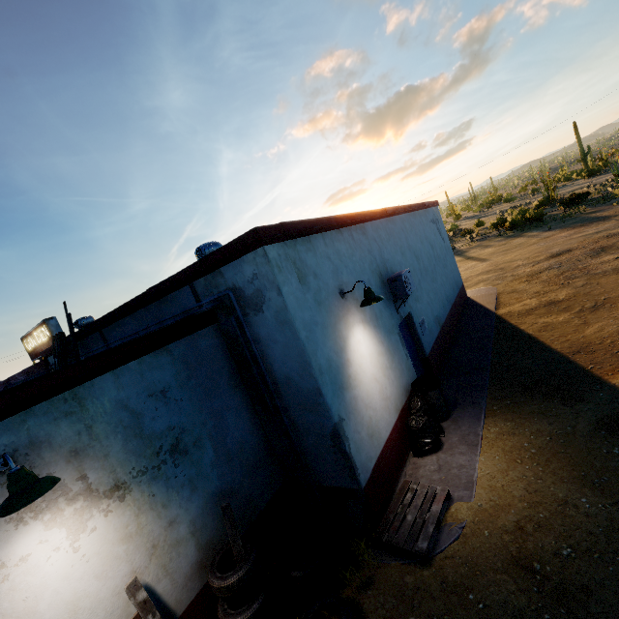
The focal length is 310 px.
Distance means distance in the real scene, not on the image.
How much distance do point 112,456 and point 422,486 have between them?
4724mm

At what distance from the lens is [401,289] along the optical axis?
743cm

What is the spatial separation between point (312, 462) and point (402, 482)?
1.71 meters

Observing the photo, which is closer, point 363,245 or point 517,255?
point 363,245

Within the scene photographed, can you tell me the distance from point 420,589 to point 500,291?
1377 centimetres

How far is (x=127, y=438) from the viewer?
3910 millimetres

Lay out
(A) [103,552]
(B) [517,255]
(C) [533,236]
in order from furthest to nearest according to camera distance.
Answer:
(C) [533,236], (B) [517,255], (A) [103,552]

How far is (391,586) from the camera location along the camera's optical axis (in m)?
4.08

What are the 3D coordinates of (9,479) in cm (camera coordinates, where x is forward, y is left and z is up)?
(268, 260, -147)

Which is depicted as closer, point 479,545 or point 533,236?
point 479,545

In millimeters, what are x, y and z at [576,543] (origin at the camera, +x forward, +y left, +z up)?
(3768, -3255, -2843)

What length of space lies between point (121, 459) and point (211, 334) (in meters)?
2.13

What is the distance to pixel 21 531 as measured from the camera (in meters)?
3.03

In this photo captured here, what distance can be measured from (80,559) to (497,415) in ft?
23.6

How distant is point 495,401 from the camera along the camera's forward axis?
6988mm

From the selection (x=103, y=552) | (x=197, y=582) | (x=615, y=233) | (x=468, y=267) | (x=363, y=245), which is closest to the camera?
(x=103, y=552)

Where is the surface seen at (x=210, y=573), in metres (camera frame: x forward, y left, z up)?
(3.91, 1.25, -3.33)

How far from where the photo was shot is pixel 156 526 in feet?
12.9

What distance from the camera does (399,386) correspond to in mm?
6809

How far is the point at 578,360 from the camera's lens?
726cm

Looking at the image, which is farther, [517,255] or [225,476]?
[517,255]

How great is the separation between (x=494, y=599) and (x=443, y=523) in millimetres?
1108

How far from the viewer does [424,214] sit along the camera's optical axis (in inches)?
492
